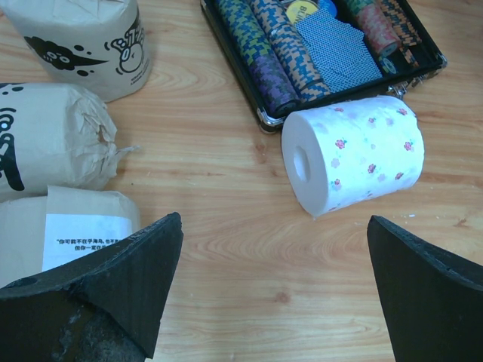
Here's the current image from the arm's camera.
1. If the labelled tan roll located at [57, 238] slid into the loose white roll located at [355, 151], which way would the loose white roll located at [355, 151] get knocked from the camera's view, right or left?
right
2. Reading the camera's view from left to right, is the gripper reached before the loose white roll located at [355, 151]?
yes
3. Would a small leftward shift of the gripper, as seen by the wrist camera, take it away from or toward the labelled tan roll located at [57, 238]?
toward
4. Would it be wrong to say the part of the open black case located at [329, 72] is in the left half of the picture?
yes
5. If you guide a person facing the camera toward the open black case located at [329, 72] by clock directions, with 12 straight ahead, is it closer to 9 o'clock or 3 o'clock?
9 o'clock
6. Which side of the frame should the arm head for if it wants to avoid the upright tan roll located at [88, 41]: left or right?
right
